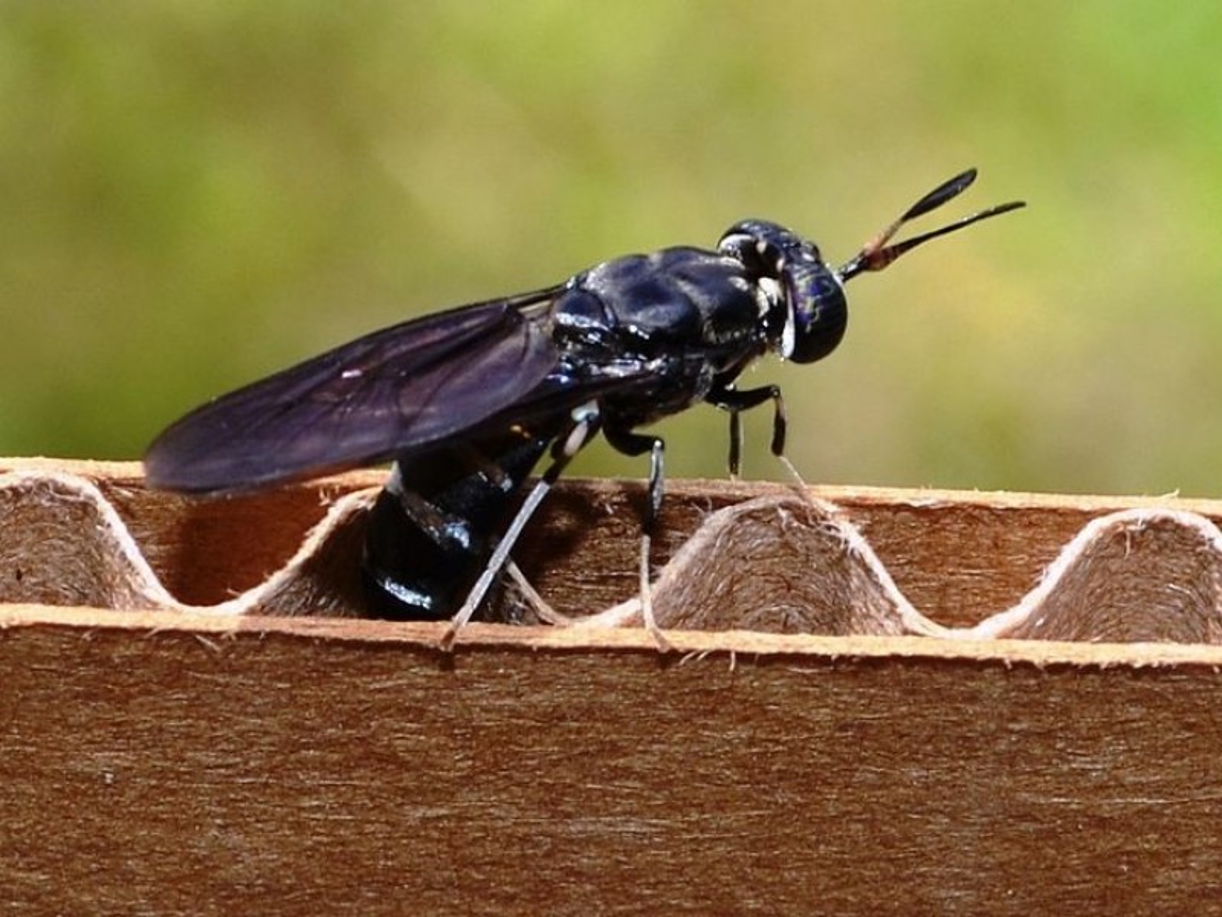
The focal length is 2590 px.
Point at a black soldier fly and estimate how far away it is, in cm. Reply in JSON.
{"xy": [530, 396], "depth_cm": 5.8}
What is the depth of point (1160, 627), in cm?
6.1
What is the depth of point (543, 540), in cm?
6.2
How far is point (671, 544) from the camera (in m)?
0.06
